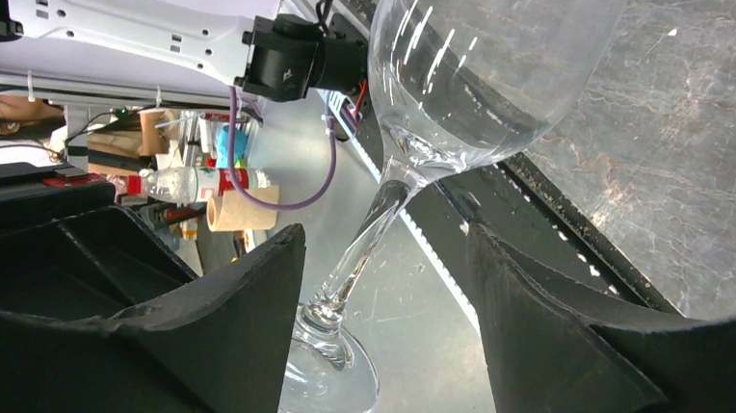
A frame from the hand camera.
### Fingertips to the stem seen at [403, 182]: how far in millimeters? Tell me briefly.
About 19 mm from the stem.

